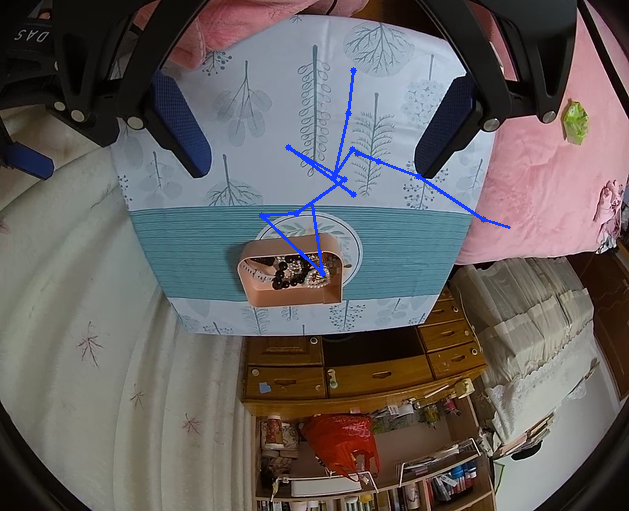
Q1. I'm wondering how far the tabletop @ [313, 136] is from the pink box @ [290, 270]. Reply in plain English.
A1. I get 232 mm.

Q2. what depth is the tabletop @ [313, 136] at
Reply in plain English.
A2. Estimated at 314 mm.

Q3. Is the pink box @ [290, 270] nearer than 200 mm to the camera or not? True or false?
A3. false

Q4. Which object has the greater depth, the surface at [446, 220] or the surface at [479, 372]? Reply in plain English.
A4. The surface at [479, 372] is farther.

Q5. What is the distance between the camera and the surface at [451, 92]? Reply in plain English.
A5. Approximately 69 mm.

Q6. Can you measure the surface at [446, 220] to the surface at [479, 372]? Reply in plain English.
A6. Somewhere around 1046 mm.

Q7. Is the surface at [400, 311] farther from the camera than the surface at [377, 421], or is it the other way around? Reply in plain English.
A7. The farther one is the surface at [377, 421].

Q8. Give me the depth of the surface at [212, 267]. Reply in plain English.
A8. I'd say 441 mm.

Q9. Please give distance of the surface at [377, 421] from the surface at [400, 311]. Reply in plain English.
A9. 1074 mm or so.

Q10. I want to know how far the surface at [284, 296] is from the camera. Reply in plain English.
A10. Approximately 467 mm.

